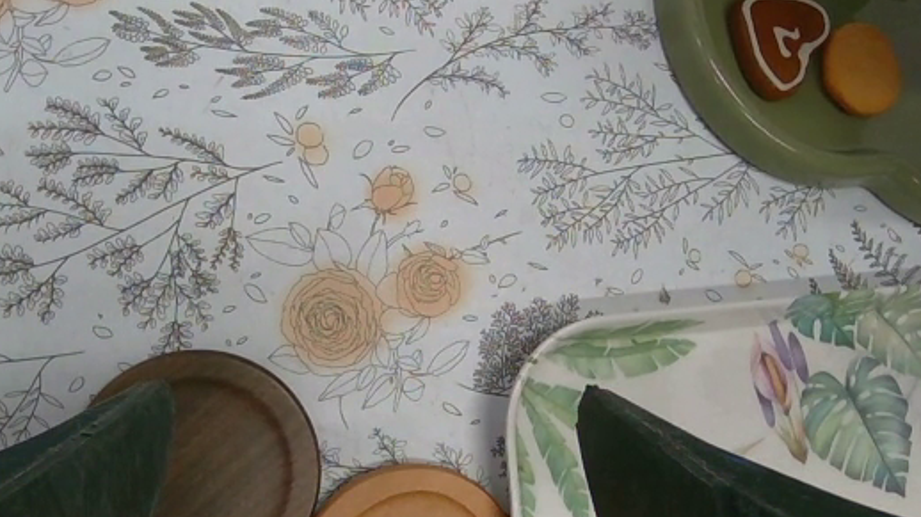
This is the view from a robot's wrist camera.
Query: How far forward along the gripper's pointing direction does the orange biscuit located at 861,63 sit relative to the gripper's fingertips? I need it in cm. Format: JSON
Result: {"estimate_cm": 21.3}
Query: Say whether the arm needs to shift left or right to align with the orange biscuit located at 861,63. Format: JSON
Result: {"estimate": "right"}
